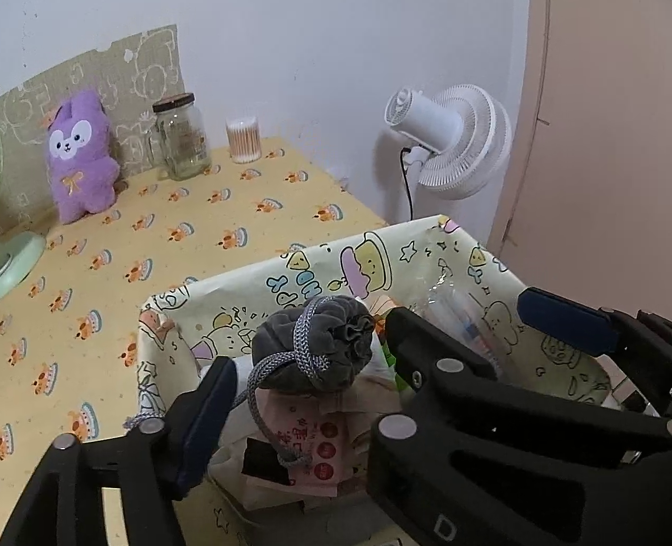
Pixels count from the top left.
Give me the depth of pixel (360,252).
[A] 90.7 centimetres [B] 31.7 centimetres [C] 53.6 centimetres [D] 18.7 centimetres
[D]
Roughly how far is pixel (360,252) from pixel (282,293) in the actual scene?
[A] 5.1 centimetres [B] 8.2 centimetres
[A]
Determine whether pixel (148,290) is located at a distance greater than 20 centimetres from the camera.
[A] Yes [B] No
[A]
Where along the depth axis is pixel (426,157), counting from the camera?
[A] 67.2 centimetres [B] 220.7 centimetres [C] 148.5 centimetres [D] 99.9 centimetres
[A]
